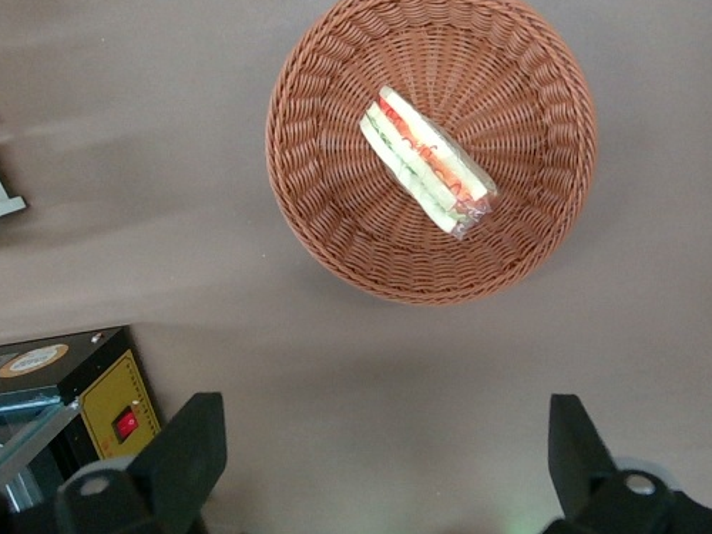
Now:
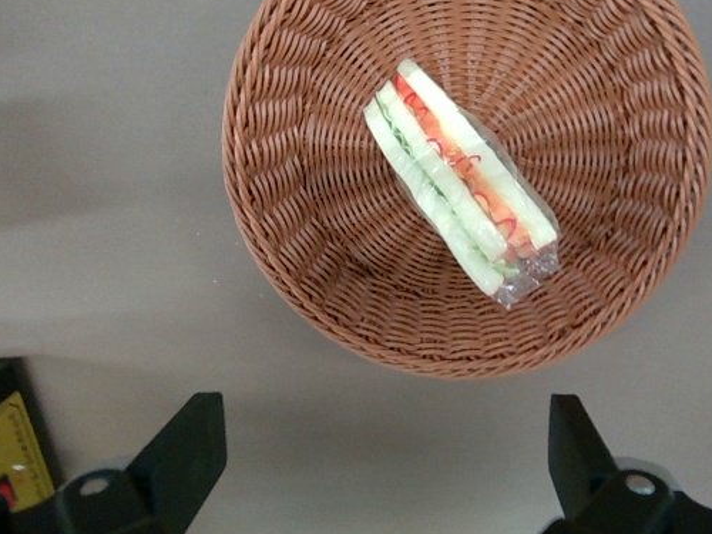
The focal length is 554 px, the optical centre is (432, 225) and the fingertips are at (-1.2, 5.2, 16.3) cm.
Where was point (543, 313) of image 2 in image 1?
[499, 254]
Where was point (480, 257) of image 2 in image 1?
[440, 209]
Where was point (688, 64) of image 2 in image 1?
[571, 73]
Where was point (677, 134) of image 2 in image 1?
[572, 119]
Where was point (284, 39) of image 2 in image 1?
[302, 80]
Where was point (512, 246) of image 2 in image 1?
[459, 201]
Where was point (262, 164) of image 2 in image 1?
[293, 166]
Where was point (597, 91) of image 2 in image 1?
[519, 94]
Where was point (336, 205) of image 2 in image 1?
[346, 191]
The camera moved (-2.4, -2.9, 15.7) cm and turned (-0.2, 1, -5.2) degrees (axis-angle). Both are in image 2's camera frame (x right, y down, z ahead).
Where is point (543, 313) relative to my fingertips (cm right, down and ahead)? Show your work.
Match in image 1: (499, 254)
Lens distortion: small
Without the rotation = (499, 254) rotated by (0.2, -1, 5.2) degrees = (486, 258)
Disparity in x = 486 - 543 = -57 px
Pixels from centre = 486 - 432 = 54 px
Depth = (focal length * move right - pixels from centre * move ahead) / disparity = (554 * (-2.4) - 54 * 15.7) / (-57) = (-1329.6 - 847.8) / (-57) = -2177.4 / (-57) = 38.2 cm
Right of the camera = (x - centre x) * depth / focal length = (543 - 432) * 38.2 / 554 = 7.7 cm
Down from the camera = (y - centre y) * depth / focal length = (313 - 225) * 38.2 / 554 = 6.1 cm
From the fingertips = (right, down, depth) - fingertips = (7.7, 6.1, 38.2) - (-1.2, 5.2, 16.3) = (8.9, 0.9, 21.9) cm
Between the fingers? no
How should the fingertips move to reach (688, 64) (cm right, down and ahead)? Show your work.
Match in image 1: (571, 73)
Lens distortion: small
Without the rotation = (571, 73) rotated by (0.2, -1, 5.2) degrees = (574, 84)
Disparity in x = 574 - 688 = -114 px
Pixels from centre = 574 - 432 = 142 px
Depth = (focal length * move right - pixels from centre * move ahead) / disparity = (554 * (-2.4) - 142 * 15.7) / (-114) = (-1329.6 - 2229.4) / (-114) = -3559 / (-114) = 31.2 cm
Right of the camera = (x - centre x) * depth / focal length = (688 - 432) * 31.2 / 554 = 14.4 cm
Down from the camera = (y - centre y) * depth / focal length = (64 - 225) * 31.2 / 554 = -9.1 cm
From the fingertips = (right, down, depth) - fingertips = (14.4, -9.1, 31.2) - (-1.2, 5.2, 16.3) = (15.6, -14.3, 14.9) cm
Between the fingers? no
